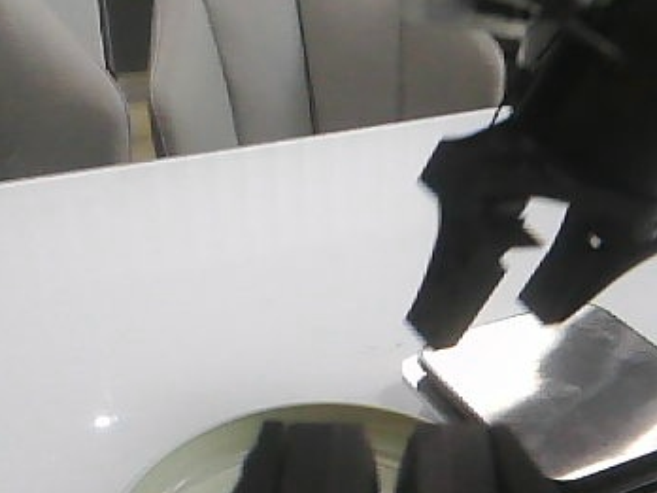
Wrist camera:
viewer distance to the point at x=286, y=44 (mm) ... 1255
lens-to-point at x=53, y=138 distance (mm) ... 1082
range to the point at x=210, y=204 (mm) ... 822
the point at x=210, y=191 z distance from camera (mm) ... 847
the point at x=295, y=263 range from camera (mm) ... 721
